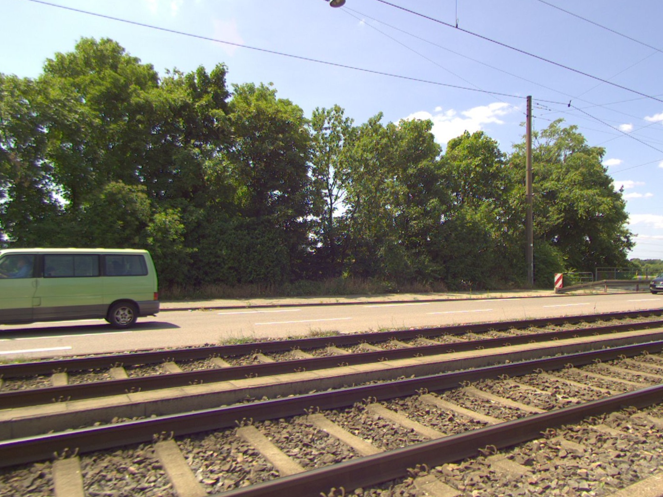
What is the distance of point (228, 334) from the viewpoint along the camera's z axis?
955cm

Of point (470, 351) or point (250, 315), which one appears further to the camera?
point (250, 315)

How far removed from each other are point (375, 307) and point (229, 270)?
8367 millimetres

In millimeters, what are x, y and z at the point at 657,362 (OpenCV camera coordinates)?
(4655, 1577, 6662)

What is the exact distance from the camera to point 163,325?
11469mm

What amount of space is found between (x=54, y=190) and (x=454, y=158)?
79.4ft

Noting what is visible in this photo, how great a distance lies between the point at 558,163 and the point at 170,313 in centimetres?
3094

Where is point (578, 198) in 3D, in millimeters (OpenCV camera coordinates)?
(16370, -3207, 31060)

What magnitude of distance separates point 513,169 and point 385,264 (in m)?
18.1

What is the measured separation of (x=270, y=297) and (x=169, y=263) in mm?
7767

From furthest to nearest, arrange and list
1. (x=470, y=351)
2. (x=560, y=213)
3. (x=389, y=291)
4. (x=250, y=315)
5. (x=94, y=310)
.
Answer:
(x=560, y=213), (x=389, y=291), (x=250, y=315), (x=94, y=310), (x=470, y=351)

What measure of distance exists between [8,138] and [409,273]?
20195 millimetres

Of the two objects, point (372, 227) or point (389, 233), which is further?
point (372, 227)

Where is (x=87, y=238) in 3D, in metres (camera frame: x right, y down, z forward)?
(-9.89, -0.40, 19.17)

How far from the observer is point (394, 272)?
2630cm

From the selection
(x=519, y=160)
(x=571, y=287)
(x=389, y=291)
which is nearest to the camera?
(x=389, y=291)

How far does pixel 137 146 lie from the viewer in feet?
81.3

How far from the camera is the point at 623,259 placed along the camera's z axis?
1564 inches

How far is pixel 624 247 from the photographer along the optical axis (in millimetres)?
40960

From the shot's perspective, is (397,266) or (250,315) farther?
(397,266)

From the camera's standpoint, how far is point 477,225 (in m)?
27.6

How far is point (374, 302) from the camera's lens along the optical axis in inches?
735

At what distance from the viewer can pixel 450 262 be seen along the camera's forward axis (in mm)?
27074
